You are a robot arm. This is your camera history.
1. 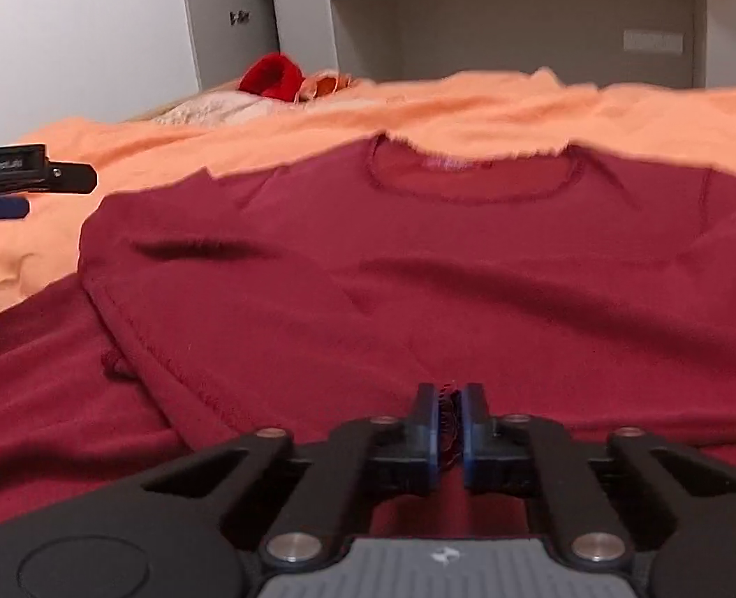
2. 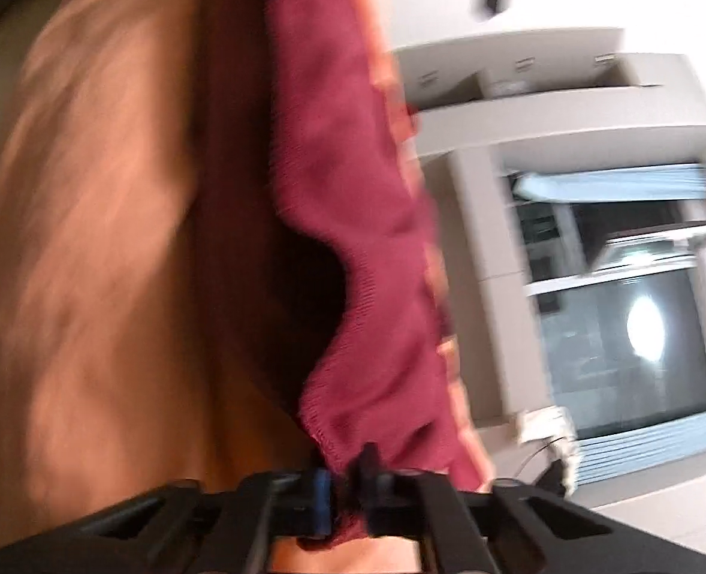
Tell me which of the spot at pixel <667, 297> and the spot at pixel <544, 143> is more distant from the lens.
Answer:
spot at pixel <667, 297>
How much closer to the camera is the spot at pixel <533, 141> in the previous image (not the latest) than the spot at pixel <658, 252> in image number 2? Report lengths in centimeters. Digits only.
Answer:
187.8
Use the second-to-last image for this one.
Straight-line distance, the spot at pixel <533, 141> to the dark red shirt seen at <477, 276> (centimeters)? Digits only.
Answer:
25.0
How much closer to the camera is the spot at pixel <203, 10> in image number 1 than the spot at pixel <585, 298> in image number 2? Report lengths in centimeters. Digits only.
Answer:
75.8
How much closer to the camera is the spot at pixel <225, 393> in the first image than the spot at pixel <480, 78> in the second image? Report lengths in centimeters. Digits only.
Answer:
220.3
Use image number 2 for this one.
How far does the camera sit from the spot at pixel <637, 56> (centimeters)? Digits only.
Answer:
212.8
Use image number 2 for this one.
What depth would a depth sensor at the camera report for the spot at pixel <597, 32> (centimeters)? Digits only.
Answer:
200.3
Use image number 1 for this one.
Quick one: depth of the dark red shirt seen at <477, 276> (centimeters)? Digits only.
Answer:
24.7
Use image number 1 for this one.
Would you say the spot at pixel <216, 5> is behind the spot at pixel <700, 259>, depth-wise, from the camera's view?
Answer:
yes
